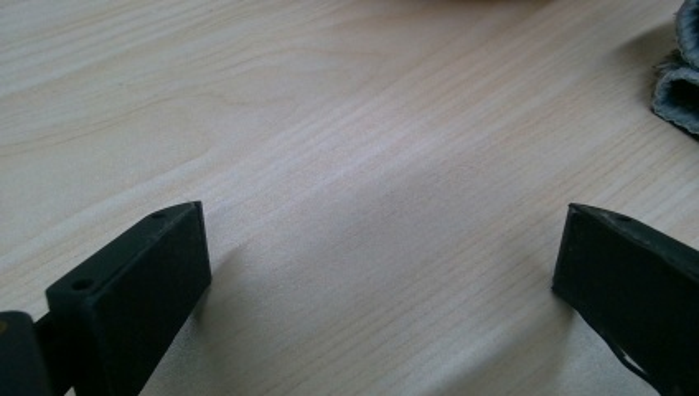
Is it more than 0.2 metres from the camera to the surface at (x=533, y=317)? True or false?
false
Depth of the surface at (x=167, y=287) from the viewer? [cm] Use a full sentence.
The z-distance from the camera to the surface at (x=167, y=287) is 7 centimetres.
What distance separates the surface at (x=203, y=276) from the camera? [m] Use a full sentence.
The surface at (x=203, y=276) is at a depth of 0.09 metres.
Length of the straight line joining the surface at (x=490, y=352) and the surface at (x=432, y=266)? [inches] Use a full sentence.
Measured point to point, the surface at (x=490, y=352) and the surface at (x=432, y=266) are 1 inch apart.
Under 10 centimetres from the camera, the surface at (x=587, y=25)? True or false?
false
